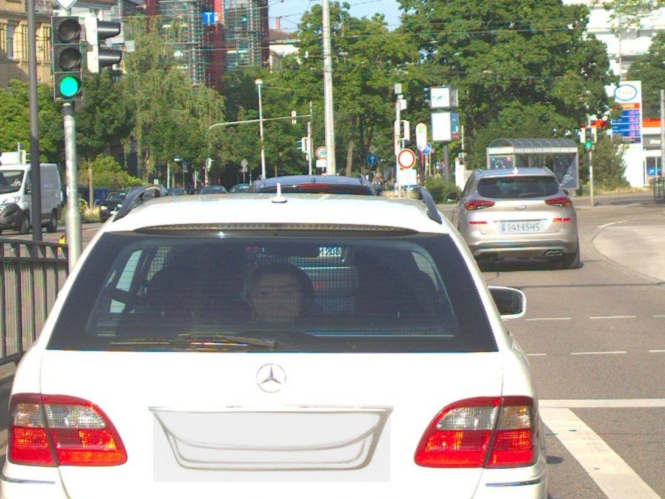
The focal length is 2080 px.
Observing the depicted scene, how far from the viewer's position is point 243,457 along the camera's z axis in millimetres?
6112

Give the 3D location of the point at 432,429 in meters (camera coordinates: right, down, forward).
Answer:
(0.29, 0.51, 5.98)

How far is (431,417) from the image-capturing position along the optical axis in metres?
5.98

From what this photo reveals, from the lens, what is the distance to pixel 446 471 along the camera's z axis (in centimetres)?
600

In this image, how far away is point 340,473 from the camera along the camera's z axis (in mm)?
6156

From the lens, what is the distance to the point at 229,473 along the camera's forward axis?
19.9 ft

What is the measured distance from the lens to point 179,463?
19.6 feet

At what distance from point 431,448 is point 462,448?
0.09 m

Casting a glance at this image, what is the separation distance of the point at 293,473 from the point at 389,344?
34.1 inches

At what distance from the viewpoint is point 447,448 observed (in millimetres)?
5967

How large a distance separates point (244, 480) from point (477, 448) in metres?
0.68

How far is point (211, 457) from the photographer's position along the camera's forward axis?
244 inches

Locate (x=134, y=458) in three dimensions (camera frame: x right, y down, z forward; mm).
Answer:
(-565, 594, 5987)

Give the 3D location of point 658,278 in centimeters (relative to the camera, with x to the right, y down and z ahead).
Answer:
(462, 41, 2951)

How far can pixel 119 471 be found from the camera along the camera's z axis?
602cm
